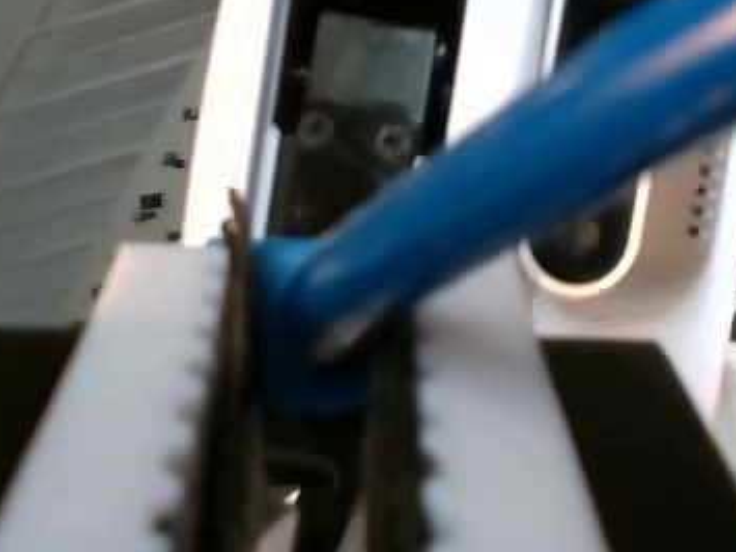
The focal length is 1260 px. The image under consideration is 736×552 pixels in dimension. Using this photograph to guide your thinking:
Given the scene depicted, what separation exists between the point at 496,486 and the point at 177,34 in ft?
11.47

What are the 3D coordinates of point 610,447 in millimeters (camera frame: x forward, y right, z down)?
(82, 16, 11)

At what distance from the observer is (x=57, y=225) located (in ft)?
10.72

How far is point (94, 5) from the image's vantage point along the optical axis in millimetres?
3448

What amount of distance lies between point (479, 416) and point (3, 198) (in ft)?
10.89

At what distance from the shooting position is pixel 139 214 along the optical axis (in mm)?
3309

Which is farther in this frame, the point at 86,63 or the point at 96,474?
the point at 86,63

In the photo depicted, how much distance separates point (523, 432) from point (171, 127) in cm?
337.0

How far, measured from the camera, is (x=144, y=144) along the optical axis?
336.2cm

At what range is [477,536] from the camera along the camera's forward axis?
7.2 centimetres

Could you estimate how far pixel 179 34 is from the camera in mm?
3467

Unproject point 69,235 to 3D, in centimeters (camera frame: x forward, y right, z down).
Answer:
(327.1, -77.5, -10.5)

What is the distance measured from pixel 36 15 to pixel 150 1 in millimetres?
308

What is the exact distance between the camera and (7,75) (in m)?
3.36

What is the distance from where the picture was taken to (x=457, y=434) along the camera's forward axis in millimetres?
82

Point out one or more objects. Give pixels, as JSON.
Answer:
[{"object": "cable", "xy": [645, 63]}]
